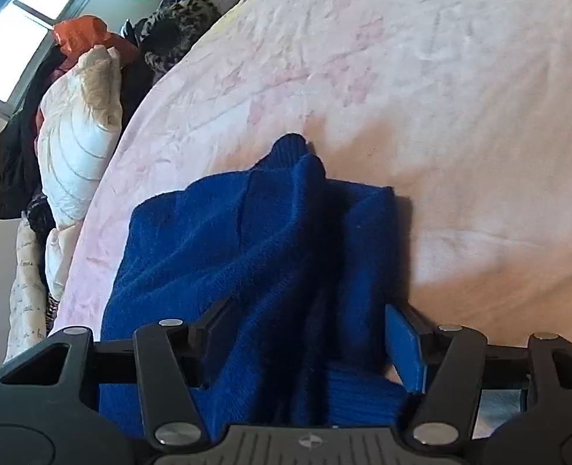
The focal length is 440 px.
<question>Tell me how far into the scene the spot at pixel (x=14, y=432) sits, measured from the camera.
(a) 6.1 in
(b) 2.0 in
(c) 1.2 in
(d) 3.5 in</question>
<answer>(b)</answer>
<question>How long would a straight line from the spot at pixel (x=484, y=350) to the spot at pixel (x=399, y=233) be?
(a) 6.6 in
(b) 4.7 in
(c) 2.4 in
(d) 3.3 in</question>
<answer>(d)</answer>
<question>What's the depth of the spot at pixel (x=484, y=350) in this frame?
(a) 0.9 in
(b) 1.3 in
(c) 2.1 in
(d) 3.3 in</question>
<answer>(d)</answer>
